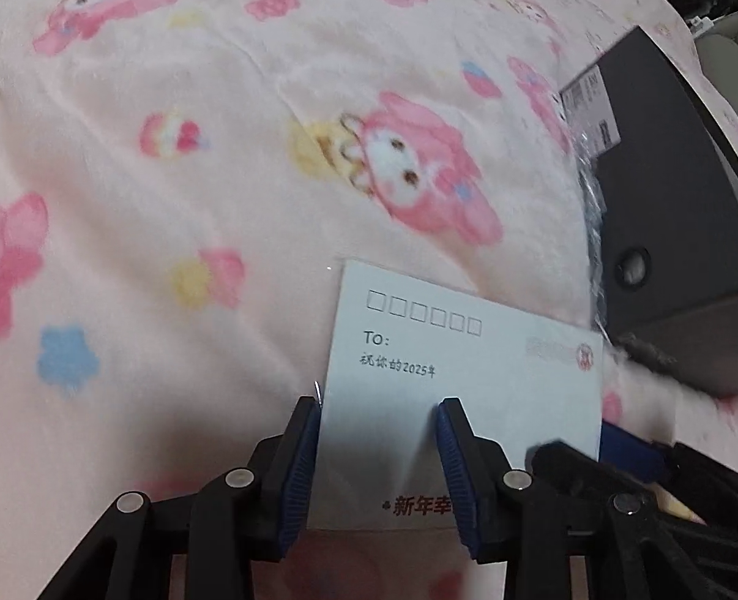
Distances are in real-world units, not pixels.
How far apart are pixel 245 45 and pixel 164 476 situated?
0.178 metres

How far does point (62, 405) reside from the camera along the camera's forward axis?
0.260ft

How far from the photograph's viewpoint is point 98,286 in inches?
3.75

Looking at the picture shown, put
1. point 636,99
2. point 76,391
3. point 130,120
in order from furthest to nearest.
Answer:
1. point 636,99
2. point 130,120
3. point 76,391

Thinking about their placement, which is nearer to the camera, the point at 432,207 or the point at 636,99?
the point at 432,207

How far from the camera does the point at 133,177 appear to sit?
0.109 meters

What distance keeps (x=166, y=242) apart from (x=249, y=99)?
0.071 meters

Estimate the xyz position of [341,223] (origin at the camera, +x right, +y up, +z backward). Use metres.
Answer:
(-0.010, 0.028, -0.134)

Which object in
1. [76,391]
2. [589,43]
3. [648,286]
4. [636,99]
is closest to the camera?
[76,391]

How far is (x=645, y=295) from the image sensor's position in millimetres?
162

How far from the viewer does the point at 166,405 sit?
0.309 feet

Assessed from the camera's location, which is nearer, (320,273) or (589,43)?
(320,273)

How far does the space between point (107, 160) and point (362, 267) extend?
0.105 m

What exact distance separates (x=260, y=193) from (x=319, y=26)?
0.387 ft

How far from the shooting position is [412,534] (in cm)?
11.3

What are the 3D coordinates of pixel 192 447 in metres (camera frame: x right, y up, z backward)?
(-0.051, -0.042, -0.094)

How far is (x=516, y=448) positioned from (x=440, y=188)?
0.373ft

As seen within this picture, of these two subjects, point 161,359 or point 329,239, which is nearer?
point 161,359

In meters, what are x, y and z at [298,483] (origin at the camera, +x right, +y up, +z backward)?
(-0.017, -0.044, -0.082)

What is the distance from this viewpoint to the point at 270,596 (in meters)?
0.087

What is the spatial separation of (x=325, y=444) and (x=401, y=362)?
3.6cm

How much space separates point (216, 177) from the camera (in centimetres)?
12.0

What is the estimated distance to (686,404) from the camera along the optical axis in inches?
8.54
